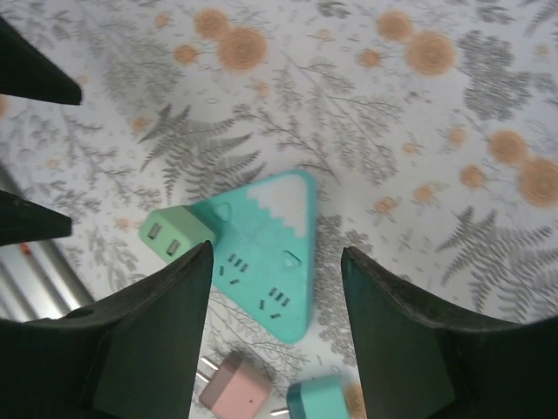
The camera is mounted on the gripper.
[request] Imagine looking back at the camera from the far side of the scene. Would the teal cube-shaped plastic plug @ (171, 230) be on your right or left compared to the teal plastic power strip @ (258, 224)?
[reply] right
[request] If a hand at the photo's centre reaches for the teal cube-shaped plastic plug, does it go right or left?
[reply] left
